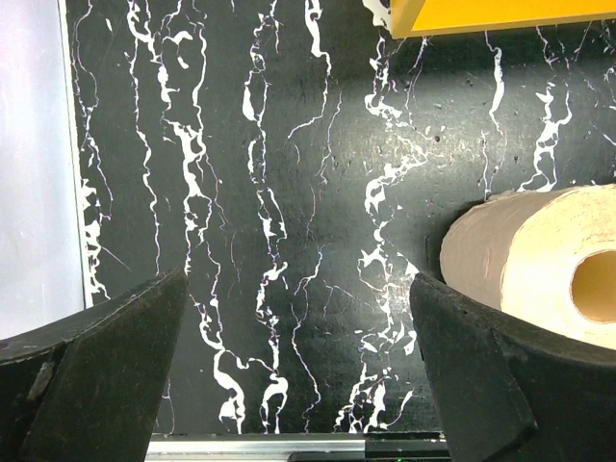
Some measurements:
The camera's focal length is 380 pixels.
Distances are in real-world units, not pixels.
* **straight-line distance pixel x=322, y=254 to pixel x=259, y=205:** 66 mm.
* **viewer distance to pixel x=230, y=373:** 327 mm.
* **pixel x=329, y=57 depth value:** 299 mm.
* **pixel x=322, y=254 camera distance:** 313 mm.
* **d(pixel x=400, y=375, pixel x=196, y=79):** 299 mm.
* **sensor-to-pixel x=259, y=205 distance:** 312 mm.
